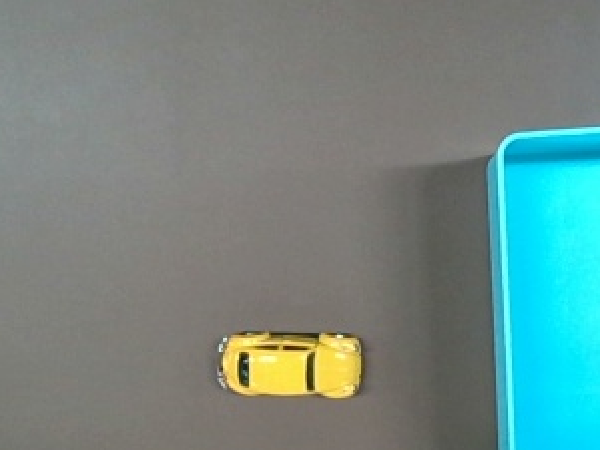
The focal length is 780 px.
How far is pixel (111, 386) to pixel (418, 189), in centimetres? 28.3 cm.
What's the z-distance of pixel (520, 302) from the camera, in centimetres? 58.0 cm.
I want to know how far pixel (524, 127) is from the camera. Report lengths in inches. 22.6 in.
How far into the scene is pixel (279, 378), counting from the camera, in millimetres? 567 mm.
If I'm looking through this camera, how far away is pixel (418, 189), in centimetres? 58.4 cm.
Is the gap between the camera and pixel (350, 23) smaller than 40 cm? No.
